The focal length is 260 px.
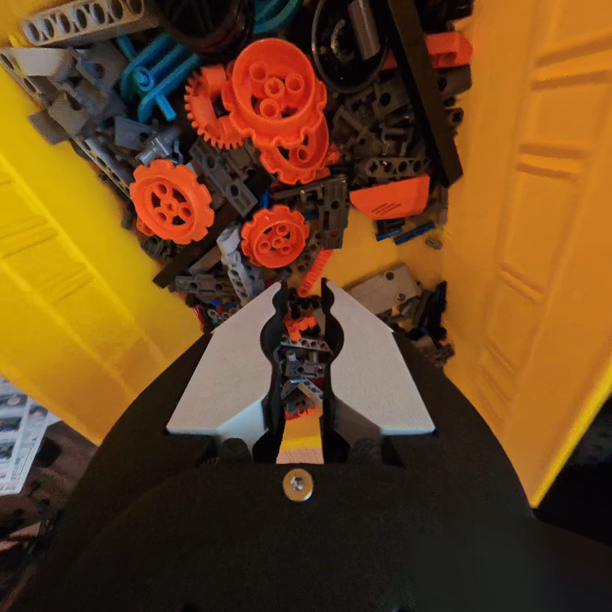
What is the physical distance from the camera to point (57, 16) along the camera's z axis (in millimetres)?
90

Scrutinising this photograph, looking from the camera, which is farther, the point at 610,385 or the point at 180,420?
the point at 610,385

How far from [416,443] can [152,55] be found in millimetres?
158

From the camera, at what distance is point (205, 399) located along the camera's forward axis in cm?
7.1

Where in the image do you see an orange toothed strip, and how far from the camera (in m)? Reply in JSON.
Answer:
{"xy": [314, 270], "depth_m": 0.164}

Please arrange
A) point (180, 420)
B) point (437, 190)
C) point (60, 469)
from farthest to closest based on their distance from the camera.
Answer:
1. point (60, 469)
2. point (437, 190)
3. point (180, 420)

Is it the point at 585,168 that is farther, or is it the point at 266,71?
the point at 266,71

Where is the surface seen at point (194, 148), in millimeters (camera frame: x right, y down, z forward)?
(-52, -74, 120)

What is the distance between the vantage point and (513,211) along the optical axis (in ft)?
0.34

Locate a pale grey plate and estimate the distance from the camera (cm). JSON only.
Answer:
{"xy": [381, 288], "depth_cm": 17.3}

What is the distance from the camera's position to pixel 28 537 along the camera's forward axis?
85.34 inches

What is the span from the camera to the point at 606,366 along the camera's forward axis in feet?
0.27

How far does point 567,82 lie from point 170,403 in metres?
0.14

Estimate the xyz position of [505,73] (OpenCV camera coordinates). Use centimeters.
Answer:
(7.0, -8.2, 9.0)

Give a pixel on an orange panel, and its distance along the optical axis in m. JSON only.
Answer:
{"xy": [392, 198], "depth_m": 0.132}

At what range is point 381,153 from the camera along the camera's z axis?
0.13m

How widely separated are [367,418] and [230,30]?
12.2cm

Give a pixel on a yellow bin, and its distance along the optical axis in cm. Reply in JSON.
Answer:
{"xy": [529, 231], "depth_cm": 9.8}

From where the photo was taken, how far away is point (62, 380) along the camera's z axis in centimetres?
11.3

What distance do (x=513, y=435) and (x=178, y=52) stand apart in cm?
23.8

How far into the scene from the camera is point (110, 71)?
0.330 ft
